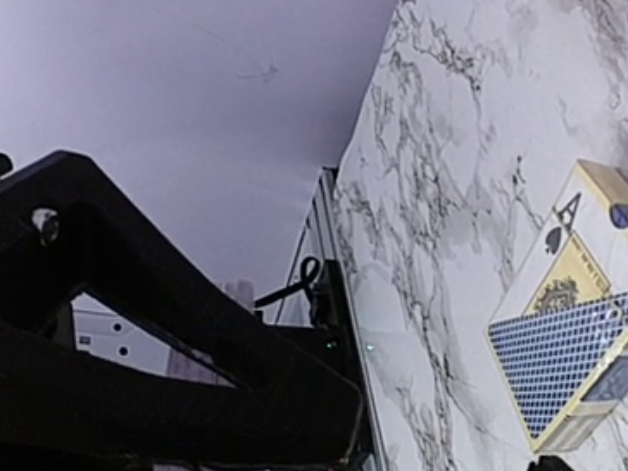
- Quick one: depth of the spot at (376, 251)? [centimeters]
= 45.6
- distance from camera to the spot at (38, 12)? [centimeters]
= 48.1
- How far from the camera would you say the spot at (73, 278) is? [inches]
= 4.3
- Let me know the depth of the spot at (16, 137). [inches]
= 22.6
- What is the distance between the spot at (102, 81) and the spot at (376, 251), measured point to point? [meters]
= 0.311
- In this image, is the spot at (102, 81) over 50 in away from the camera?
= no
